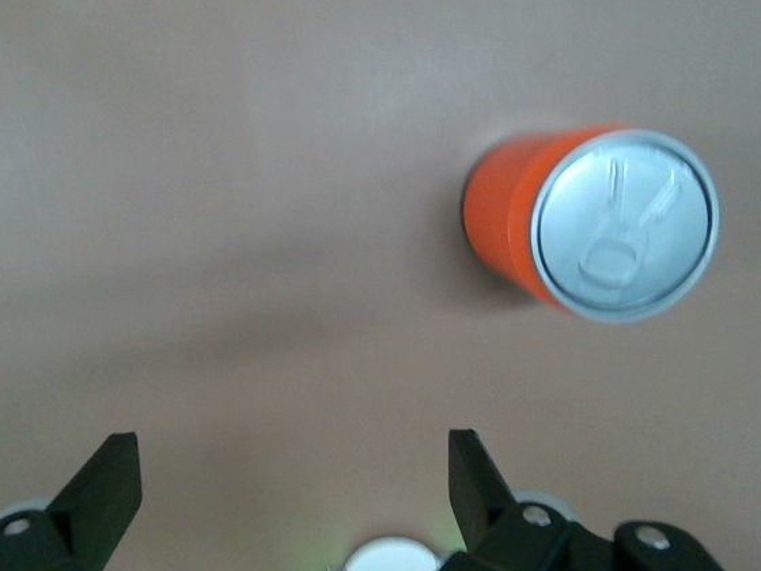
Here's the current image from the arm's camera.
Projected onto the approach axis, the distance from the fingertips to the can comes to 29cm.
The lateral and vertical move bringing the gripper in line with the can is 24cm right and 5cm up.
